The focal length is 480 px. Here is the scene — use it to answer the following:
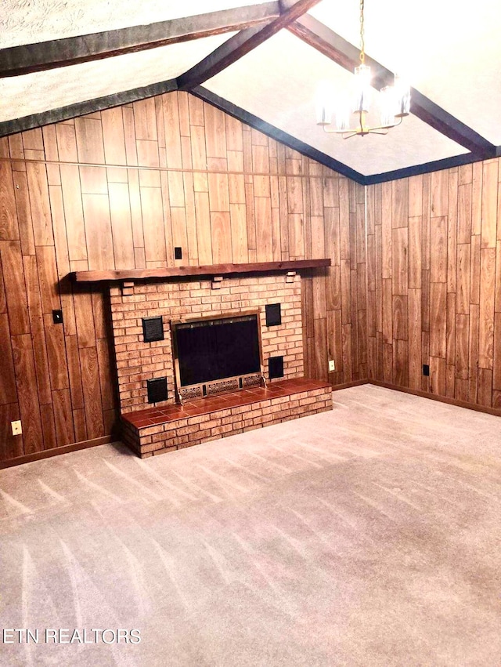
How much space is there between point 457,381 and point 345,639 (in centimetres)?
350

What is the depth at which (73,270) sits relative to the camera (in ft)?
13.5

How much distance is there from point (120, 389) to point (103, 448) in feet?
1.80

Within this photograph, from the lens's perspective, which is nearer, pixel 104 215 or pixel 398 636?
pixel 398 636

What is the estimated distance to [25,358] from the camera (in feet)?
13.1

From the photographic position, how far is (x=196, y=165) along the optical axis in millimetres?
4621

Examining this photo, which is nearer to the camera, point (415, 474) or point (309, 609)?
point (309, 609)

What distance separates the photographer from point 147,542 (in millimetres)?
2781

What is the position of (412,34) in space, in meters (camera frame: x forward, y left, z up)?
(3.06, -1.04, 1.92)

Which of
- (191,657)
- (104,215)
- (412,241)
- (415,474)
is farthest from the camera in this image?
(412,241)

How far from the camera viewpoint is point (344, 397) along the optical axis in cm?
547

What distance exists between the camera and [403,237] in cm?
532

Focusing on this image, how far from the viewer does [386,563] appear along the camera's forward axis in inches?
98.3

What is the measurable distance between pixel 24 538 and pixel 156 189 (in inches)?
120

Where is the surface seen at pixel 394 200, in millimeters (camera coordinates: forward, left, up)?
(5363, -1626, 1498)

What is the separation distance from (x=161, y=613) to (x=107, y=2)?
2.72 metres

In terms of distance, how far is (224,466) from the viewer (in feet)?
12.3

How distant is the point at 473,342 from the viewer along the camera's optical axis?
473 centimetres

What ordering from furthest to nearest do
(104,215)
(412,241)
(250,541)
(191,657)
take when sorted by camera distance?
1. (412,241)
2. (104,215)
3. (250,541)
4. (191,657)

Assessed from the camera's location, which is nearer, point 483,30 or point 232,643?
point 232,643

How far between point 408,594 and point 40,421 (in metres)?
3.19

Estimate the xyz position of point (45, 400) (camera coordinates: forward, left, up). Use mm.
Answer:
(4109, 1773, -581)

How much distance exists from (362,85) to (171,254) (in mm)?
2564
